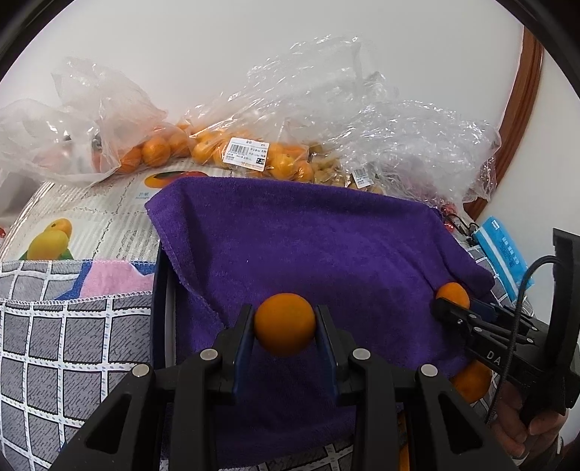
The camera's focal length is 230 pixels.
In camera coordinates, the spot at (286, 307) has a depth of 4 inches.
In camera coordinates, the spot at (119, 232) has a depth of 7 inches.
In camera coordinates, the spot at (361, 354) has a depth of 3 inches.
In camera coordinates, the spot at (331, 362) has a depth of 3 inches.
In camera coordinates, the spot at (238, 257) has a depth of 7 inches.
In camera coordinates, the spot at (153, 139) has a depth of 10 inches.
